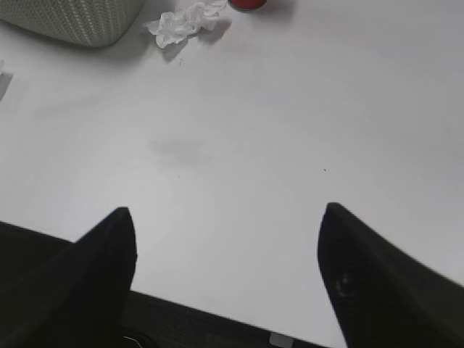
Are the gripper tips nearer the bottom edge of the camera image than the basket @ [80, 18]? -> yes
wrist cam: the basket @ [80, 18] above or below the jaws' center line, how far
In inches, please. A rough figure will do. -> up 2
